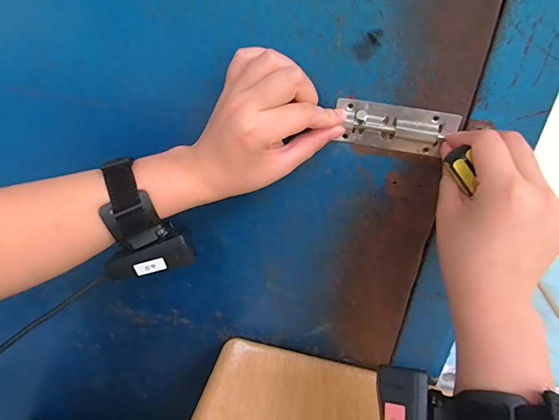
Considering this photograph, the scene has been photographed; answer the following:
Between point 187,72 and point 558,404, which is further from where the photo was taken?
point 187,72

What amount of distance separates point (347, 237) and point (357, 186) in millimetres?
51

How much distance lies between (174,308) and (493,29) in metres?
0.388

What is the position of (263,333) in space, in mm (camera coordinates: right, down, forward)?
(-17, 135, 412)

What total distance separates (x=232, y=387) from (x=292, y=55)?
29.7 centimetres

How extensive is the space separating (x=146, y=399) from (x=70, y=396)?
134 mm

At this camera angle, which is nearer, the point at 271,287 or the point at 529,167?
the point at 529,167

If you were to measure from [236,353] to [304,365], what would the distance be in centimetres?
7.2

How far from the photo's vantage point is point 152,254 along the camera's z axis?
30.2cm

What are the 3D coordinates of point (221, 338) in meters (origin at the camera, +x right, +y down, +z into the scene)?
(-0.066, 0.146, 0.426)

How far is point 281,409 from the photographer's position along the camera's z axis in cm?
34.2

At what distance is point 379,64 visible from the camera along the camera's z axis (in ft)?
0.888

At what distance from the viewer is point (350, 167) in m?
0.310

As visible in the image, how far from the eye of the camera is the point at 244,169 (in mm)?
266

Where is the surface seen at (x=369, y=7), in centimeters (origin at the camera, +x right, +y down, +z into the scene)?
(6.1, -13.8, 25.5)

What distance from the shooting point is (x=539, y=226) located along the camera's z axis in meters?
0.218

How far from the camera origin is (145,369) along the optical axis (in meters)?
0.479

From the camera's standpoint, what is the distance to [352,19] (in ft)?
0.857

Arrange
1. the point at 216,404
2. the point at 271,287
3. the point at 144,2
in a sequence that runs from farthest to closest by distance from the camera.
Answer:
the point at 271,287
the point at 216,404
the point at 144,2

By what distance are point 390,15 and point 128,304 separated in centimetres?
39.1

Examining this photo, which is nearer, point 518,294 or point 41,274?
point 518,294

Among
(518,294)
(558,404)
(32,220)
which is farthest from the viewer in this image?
(32,220)

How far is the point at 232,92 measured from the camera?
26.3 cm
